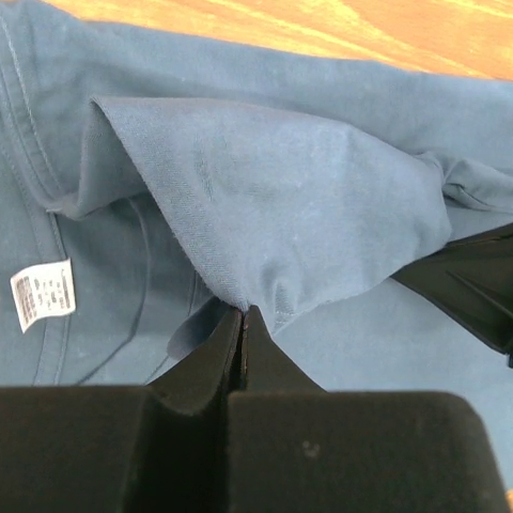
Operator: Toward which side of the frame must the white neck label be moved to get to the pinched cloth at 259,213? Say left or right.
Robot: Right
Operator: in the picture, is the pinched cloth at 259,213 down or up relative to the white neck label?
Robot: Up
Operator: Does the white neck label have a width below 0.013 metres? Return a boolean.
Robot: False
